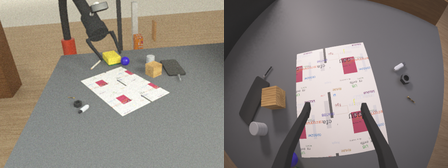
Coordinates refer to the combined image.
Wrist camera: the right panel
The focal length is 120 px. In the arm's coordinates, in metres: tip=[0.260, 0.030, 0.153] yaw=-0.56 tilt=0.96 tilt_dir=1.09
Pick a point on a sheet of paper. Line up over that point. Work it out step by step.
Sheet of paper: at (337, 101)
Going straight down, the gripper lands at: (341, 113)
Error right in the picture ≈ -0.009 m
Error up in the picture ≈ 0.032 m
Picture right, in the arm's axes = (cos(yaw), sin(yaw)) = (cos(-0.56), sin(-0.56)) = (0.847, -0.531)
Picture up, in the arm's axes = (-sin(yaw), cos(yaw)) = (0.531, 0.847)
Move = error right × picture right + error up × picture up = -0.009 × (0.847, -0.531) + 0.032 × (0.531, 0.847) = (0.009, 0.032) m
New position = tip + move = (0.260, 0.030) + (0.009, 0.032) = (0.269, 0.062) m
Length of the move = √(0.009² + 0.032²) = 0.033 m
Lined up before the move (within 0.02 m)? 0.033 ≥ 0.02, so no
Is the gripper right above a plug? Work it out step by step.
Plug: at (399, 66)
Going straight down, the gripper lands at: (341, 113)
Error right in the picture ≈ 0.162 m
Error up in the picture ≈ 0.117 m
Picture right, in the arm's axes = (cos(yaw), sin(yaw)) = (cos(-0.56), sin(-0.56)) = (0.847, -0.531)
Picture up, in the arm's axes = (-sin(yaw), cos(yaw)) = (0.531, 0.847)
Move = error right × picture right + error up × picture up = 0.162 × (0.847, -0.531) + 0.117 × (0.531, 0.847) = (0.199, 0.013) m
New position = tip + move = (0.260, 0.030) + (0.199, 0.013) = (0.459, 0.043) m
Length of the move = √(0.199² + 0.013²) = 0.199 m
Lined up (within 0.02 m)? 0.199 ≥ 0.02, so no
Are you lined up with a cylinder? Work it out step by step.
Cylinder: at (258, 128)
Going straight down, the gripper lands at: (341, 113)
Error right in the picture ≈ -0.202 m
Error up in the picture ≈ -0.057 m
Picture right, in the arm's axes = (cos(yaw), sin(yaw)) = (cos(-0.56), sin(-0.56)) = (0.847, -0.531)
Picture up, in the arm's axes = (-sin(yaw), cos(yaw)) = (0.531, 0.847)
Move = error right × picture right + error up × picture up = -0.202 × (0.847, -0.531) + (-0.057) × (0.531, 0.847) = (-0.201, 0.059) m
New position = tip + move = (0.260, 0.030) + (-0.201, 0.059) = (0.059, 0.089) m
Length of the move = √((-0.201)² + 0.059²) = 0.209 m
Lined up (within 0.02 m)? 0.209 ≥ 0.02, so no
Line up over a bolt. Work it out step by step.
Bolt: at (410, 99)
Going straight down, the gripper lands at: (341, 113)
Error right in the picture ≈ 0.182 m
Error up in the picture ≈ 0.027 m
Picture right, in the arm's axes = (cos(yaw), sin(yaw)) = (cos(-0.56), sin(-0.56)) = (0.847, -0.531)
Picture up, in the arm's axes = (-sin(yaw), cos(yaw)) = (0.531, 0.847)
Move = error right × picture right + error up × picture up = 0.182 × (0.847, -0.531) + 0.027 × (0.531, 0.847) = (0.168, -0.074) m
New position = tip + move = (0.260, 0.030) + (0.168, -0.074) = (0.428, -0.044) m
Length of the move = √(0.168² + (-0.074)²) = 0.184 m
Lined up before the move (within 0.02 m)? 0.184 ≥ 0.02, so no
